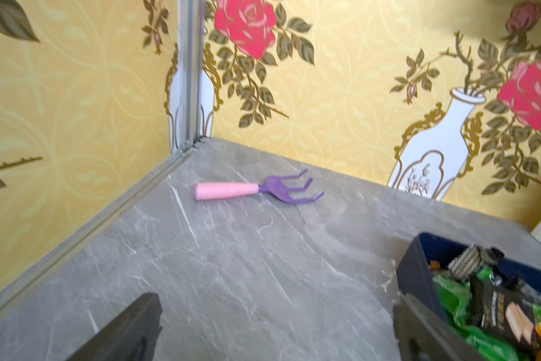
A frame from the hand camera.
In terms of horizontal position, does the gripper sit left of the green packet located at (493, 348)? (yes/no) yes
In terms of horizontal position, is the black packet located at (501, 309) to the right of the gripper? (yes/no) yes
